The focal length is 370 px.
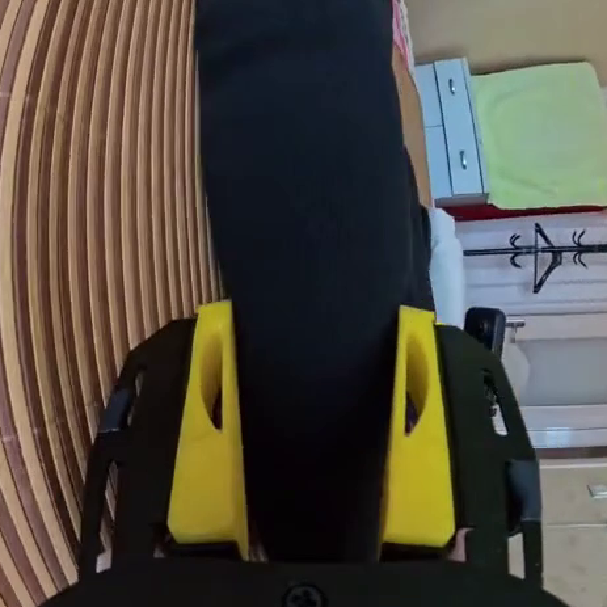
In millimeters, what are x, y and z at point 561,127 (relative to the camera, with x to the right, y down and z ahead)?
(1565, -1092, 1777)

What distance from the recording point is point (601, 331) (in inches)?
78.47

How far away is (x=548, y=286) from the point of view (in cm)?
211.7

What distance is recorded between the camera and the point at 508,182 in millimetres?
1963

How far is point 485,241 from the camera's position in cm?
227.4

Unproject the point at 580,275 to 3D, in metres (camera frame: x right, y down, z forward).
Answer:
(1.828, -0.194, 2.029)

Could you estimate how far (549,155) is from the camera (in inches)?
72.09

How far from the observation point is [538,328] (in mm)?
2159

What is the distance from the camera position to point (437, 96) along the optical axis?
1918 millimetres

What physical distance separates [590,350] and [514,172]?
4.324ft

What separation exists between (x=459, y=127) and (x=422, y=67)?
18.14 inches

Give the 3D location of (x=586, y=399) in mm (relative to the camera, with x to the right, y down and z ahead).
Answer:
(1989, 665, 2079)

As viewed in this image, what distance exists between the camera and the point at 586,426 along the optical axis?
6.872 ft

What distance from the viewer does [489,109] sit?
1.955 m
